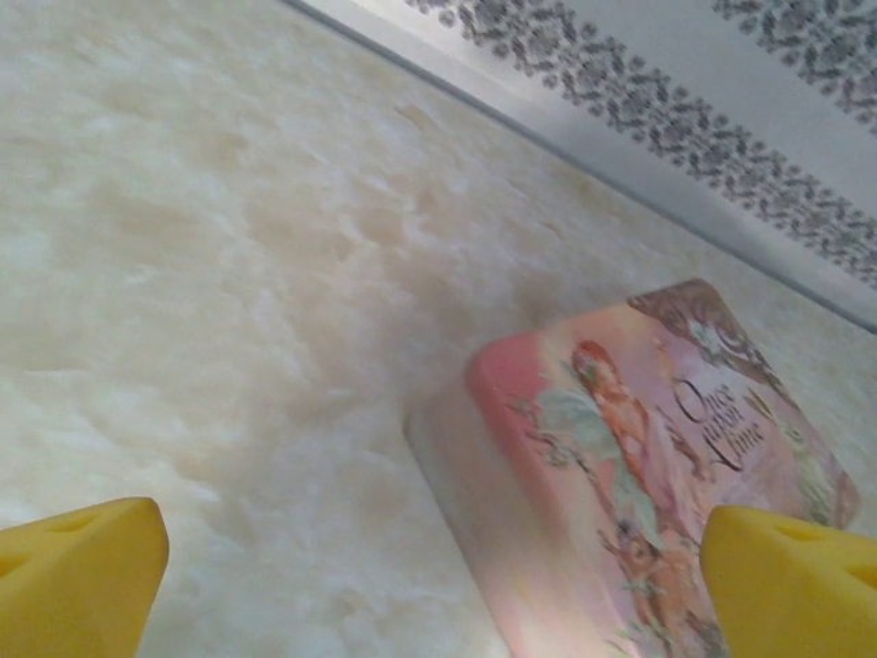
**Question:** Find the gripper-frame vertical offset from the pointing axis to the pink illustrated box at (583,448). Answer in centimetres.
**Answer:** down: 8.5 centimetres

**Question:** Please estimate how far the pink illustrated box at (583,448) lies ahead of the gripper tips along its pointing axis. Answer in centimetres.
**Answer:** 13.1 centimetres

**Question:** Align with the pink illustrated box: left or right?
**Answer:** right

